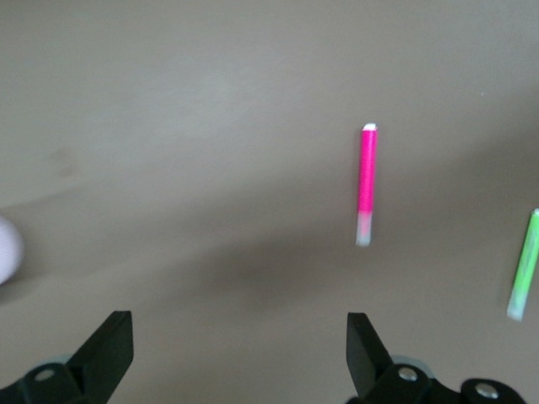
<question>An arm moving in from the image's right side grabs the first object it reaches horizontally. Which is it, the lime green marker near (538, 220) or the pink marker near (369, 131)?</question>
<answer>the lime green marker</answer>
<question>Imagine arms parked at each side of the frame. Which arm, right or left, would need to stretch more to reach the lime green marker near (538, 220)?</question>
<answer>left</answer>
